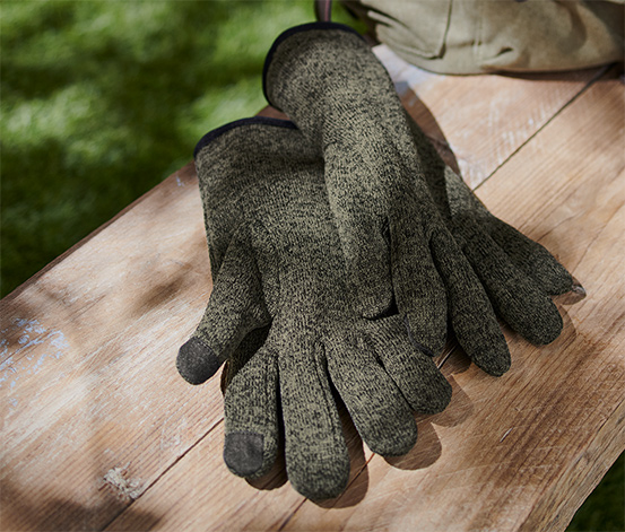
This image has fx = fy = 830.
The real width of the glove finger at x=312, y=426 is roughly 3.1 centimeters.
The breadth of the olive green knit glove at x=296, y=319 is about 13.5 centimeters.
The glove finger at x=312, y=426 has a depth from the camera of 46.5 centimeters.
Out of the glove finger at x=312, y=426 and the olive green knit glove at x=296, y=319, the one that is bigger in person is the olive green knit glove.
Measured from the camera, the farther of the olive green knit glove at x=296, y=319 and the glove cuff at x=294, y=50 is the glove cuff.
